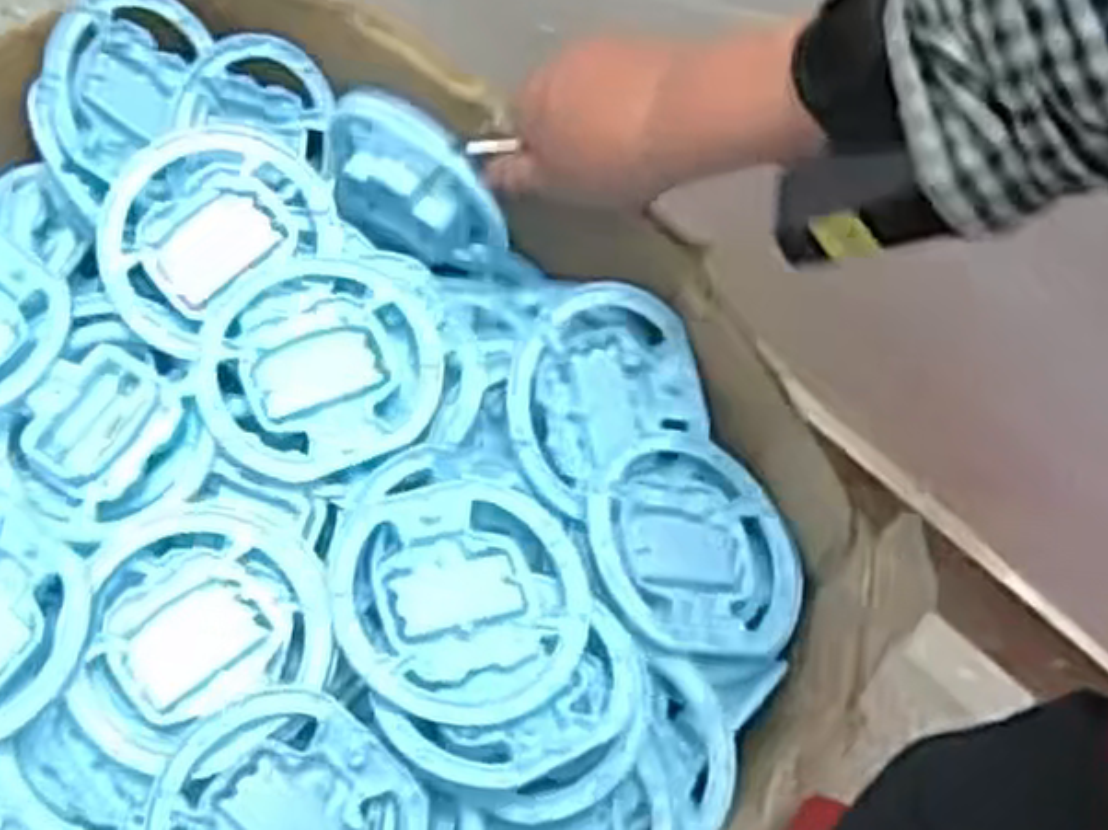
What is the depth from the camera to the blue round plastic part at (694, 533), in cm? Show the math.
Edge pixels: (693, 438), (693, 655)
Physical size across the line of sight ≈ 9.4 cm
Size in the image = 655 - 438 = 217 px
Focal length ≈ 1410 px
Distance = focal length · physical size / size in the image = 1410 · 9.4 / 217 = 61.1 cm
